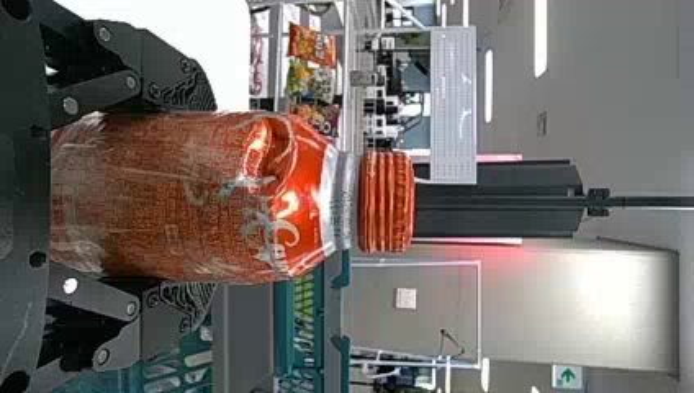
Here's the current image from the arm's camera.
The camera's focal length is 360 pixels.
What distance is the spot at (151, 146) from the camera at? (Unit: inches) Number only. 5.2
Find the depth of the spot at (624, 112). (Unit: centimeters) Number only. 249.4
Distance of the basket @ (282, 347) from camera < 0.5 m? Yes.
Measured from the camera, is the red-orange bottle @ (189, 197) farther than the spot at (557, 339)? No.
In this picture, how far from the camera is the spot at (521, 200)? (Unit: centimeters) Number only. 143.4
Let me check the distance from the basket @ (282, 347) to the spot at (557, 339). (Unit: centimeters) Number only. 237.3
